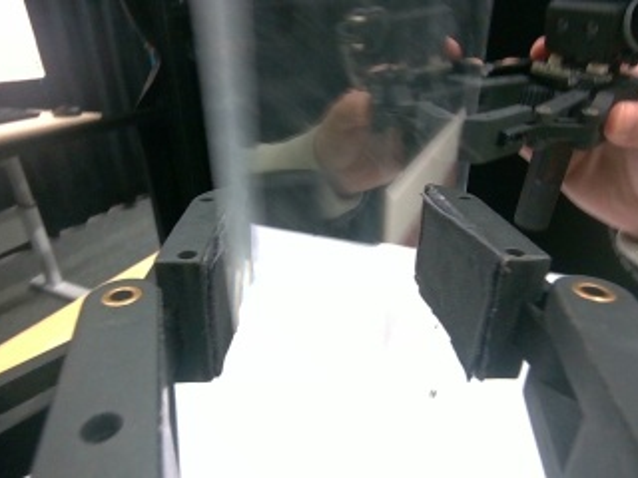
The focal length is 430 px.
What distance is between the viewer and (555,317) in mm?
77

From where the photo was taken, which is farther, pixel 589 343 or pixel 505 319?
pixel 505 319

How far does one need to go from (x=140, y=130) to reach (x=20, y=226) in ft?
2.28

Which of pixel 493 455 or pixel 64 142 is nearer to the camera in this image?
pixel 493 455

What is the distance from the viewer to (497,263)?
0.09 m

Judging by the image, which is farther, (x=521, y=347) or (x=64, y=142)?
(x=64, y=142)

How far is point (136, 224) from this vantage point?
2463 millimetres

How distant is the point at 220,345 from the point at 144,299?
2.2 centimetres

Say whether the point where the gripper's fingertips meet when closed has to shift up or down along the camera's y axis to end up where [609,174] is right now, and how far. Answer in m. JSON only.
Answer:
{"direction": "up", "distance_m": 0.039}

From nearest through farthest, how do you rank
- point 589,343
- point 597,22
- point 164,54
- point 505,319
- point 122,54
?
point 589,343, point 505,319, point 597,22, point 164,54, point 122,54

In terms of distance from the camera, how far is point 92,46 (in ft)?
6.68

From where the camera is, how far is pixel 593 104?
23.6 centimetres

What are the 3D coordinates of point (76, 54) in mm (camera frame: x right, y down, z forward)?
(-1137, -865, 1975)

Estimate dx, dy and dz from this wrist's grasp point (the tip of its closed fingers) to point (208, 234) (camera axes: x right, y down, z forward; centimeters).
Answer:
(-2.3, 0.4, -2.1)

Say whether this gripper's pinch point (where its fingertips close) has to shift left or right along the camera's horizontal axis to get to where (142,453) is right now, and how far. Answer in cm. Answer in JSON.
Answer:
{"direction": "left", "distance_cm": 1.8}

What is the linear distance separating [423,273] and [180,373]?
74 millimetres

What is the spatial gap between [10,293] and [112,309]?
2166 mm

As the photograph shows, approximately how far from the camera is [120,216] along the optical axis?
2.56 metres

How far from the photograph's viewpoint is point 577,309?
74mm

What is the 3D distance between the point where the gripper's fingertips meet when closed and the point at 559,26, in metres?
0.25

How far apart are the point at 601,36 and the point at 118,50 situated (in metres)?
2.42

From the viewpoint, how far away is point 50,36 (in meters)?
1.85

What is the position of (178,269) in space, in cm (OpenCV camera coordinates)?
(-2.5, 0.5, 7.6)

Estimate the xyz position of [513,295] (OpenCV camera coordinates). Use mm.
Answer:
(38, 11, 86)

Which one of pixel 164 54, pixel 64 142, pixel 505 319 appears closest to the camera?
pixel 505 319

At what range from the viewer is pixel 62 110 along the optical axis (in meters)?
1.42

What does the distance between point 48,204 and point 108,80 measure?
27.20 inches
